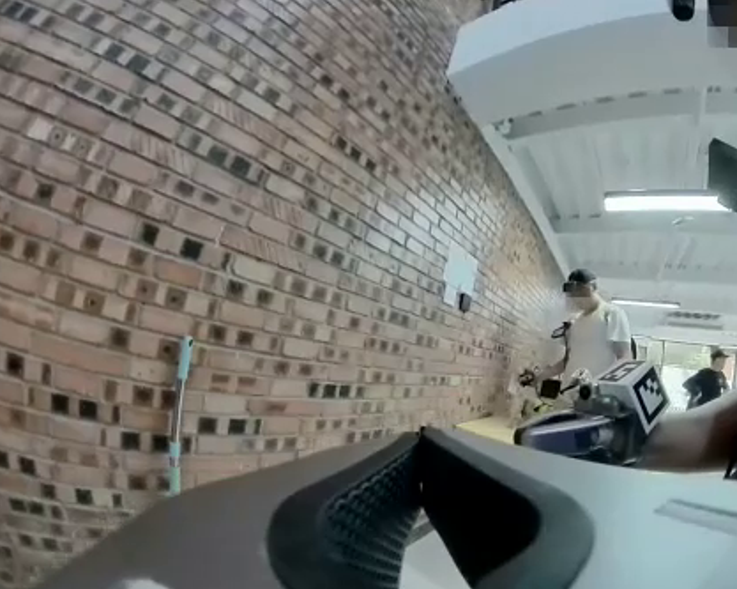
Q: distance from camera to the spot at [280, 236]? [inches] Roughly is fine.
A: Somewhere near 29 in.
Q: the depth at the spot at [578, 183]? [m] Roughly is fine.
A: 1.98 m from the camera.
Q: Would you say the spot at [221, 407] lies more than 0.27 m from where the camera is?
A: yes
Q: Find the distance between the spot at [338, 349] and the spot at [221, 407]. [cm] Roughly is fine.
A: Close to 39 cm.
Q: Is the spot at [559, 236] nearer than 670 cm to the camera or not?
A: yes
